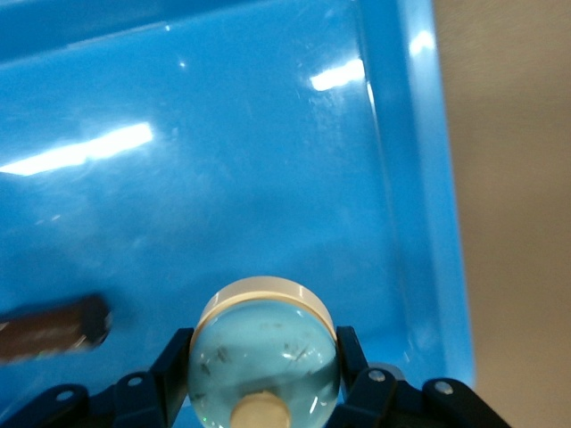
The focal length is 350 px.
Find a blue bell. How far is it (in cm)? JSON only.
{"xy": [264, 358], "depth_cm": 11.6}
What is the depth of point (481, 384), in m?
0.216
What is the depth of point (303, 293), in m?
0.140
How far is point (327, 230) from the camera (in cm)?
19.3
